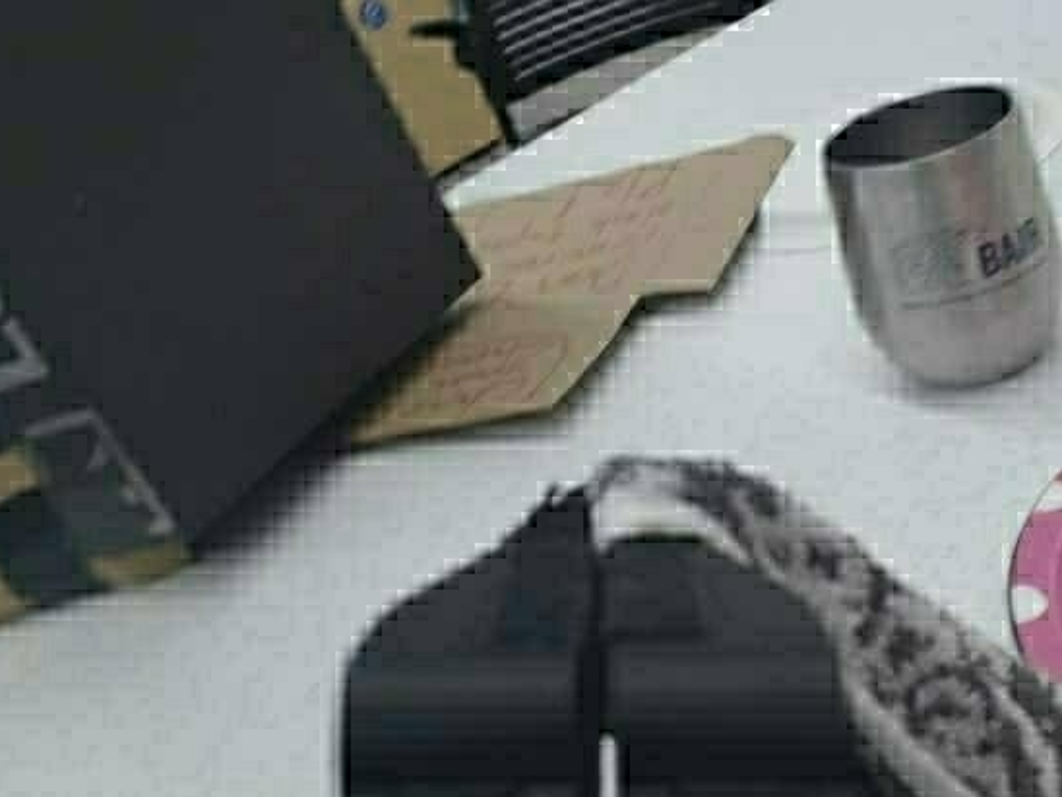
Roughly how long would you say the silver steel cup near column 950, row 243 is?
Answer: Roughly 0.118 m at its longest.
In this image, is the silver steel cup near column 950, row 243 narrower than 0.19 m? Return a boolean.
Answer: true
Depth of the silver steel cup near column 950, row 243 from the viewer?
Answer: Around 0.447 m.
